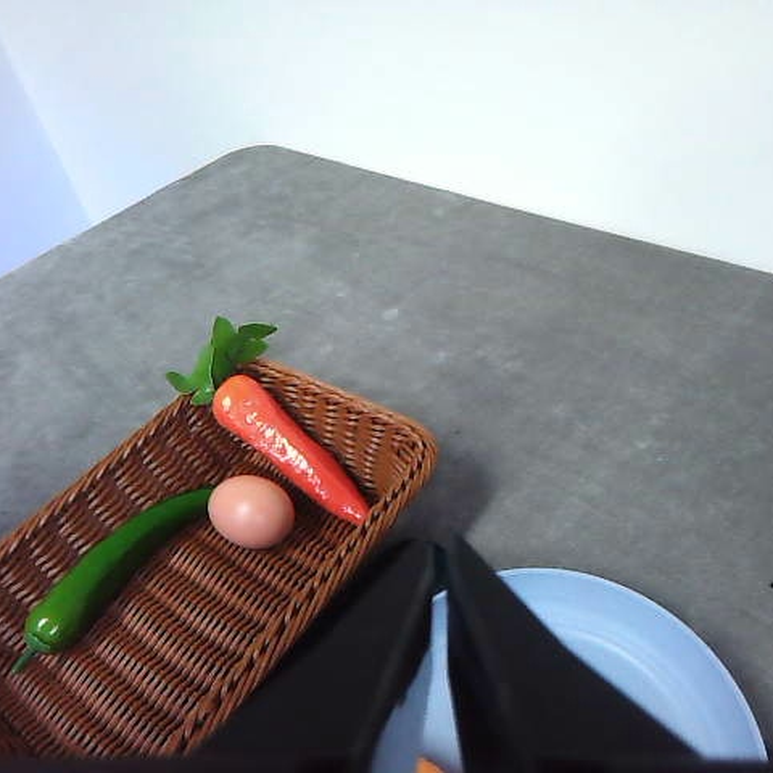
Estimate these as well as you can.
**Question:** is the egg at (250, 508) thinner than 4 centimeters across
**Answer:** No

